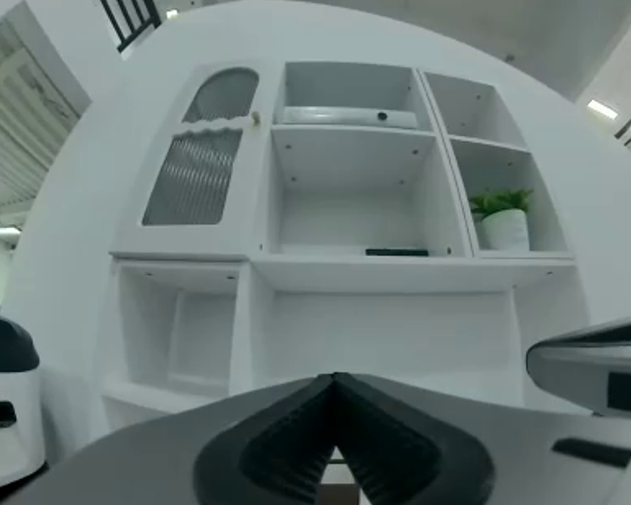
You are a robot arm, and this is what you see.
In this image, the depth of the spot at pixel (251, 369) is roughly 40.2 cm.
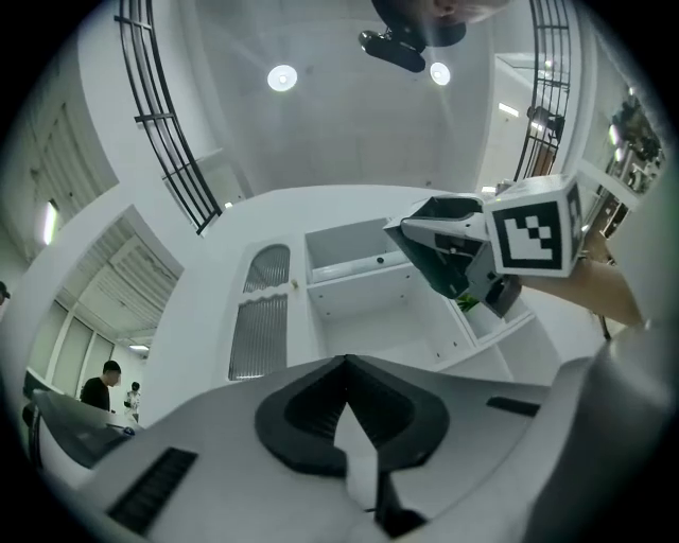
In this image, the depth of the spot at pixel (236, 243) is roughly 121.4 cm.
